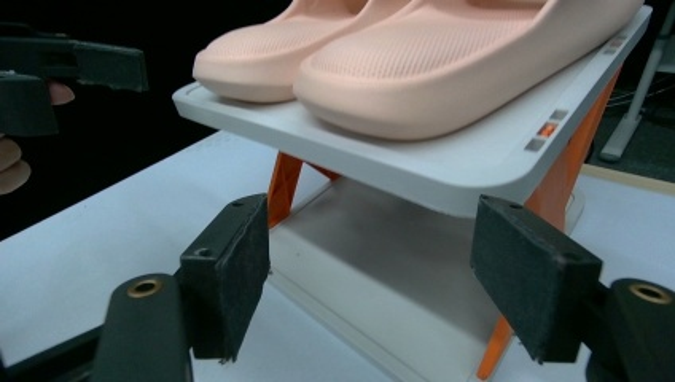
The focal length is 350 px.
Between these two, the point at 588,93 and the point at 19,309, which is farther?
the point at 19,309

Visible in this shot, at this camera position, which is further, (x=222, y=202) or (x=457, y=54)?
(x=222, y=202)

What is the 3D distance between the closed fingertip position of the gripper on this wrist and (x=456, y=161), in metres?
0.040

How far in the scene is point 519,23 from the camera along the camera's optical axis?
165 millimetres

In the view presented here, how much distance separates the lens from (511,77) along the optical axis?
0.147 meters

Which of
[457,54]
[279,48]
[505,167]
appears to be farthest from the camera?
[279,48]

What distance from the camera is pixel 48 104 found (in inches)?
5.64

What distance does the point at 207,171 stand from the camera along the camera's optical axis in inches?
19.91

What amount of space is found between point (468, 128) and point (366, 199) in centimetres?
24.0

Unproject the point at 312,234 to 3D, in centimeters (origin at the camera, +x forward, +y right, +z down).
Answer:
(35.0, -2.5, 4.4)

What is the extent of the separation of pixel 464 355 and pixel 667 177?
159.8 cm

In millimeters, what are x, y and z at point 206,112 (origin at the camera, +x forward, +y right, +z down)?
(212, -80, -48)

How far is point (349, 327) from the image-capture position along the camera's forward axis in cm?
26.2

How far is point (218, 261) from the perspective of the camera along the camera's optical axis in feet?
0.219

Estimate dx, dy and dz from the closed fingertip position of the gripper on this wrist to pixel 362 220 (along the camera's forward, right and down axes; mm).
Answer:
(243, 17, 24)

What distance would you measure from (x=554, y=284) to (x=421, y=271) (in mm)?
234

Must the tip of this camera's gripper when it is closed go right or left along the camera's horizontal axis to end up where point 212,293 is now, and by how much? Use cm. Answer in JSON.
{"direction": "left", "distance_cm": 3.3}

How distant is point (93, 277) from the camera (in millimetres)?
363

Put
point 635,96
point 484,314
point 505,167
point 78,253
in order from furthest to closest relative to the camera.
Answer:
1. point 635,96
2. point 78,253
3. point 484,314
4. point 505,167

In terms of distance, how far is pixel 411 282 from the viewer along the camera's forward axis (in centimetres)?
28.5

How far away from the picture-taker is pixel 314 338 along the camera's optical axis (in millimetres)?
269

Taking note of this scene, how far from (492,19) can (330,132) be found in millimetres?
114

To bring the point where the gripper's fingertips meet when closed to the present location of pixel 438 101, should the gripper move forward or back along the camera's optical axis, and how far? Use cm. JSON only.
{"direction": "forward", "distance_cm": 2.0}

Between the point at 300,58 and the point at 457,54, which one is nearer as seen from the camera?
the point at 457,54

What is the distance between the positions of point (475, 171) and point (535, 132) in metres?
0.037

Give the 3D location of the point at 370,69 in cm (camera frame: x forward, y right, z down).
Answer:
(13.4, 1.3, -4.7)

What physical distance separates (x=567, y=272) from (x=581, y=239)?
0.981 ft
